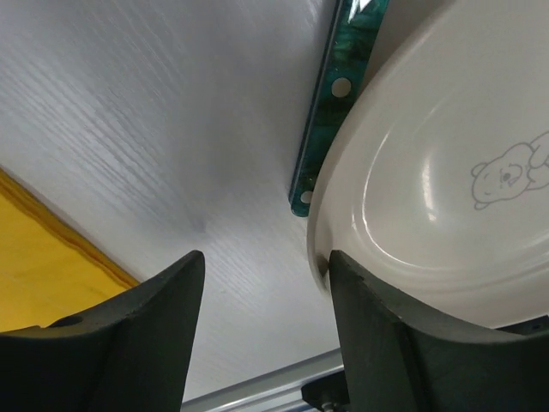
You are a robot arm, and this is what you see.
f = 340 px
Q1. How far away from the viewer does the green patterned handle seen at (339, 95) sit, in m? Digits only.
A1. 0.109

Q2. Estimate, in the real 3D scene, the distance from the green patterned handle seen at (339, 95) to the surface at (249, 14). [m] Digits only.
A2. 0.037

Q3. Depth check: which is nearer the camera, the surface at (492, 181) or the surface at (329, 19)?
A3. surface at (329, 19)

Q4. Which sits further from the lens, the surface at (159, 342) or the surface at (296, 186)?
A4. surface at (296, 186)

